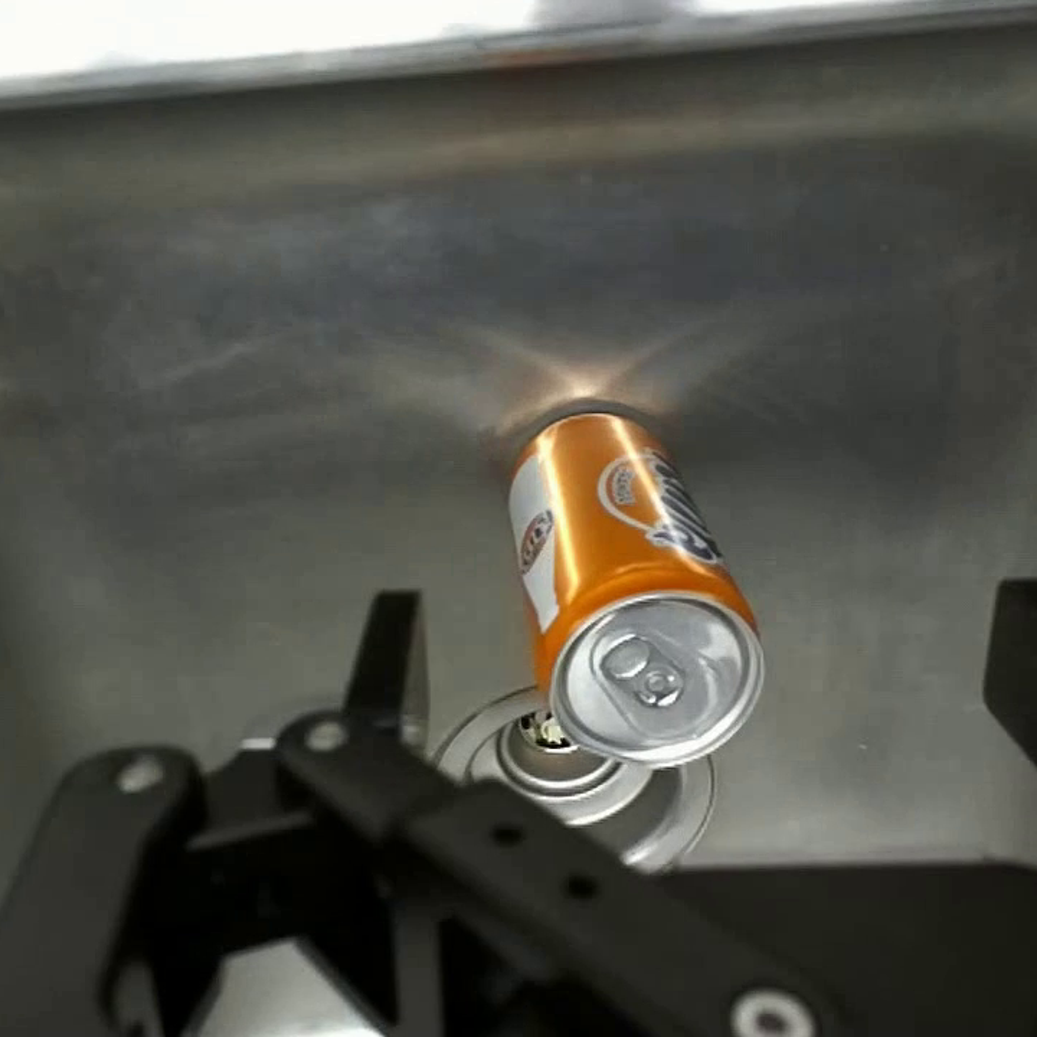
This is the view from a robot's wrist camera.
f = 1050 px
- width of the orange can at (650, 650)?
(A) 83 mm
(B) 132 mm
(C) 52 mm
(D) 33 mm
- C
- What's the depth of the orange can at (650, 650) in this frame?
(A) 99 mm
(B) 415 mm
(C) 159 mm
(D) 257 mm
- D
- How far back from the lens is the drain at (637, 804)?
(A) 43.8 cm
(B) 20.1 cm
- A
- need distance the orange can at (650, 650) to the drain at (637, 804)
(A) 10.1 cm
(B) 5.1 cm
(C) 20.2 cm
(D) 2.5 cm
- C
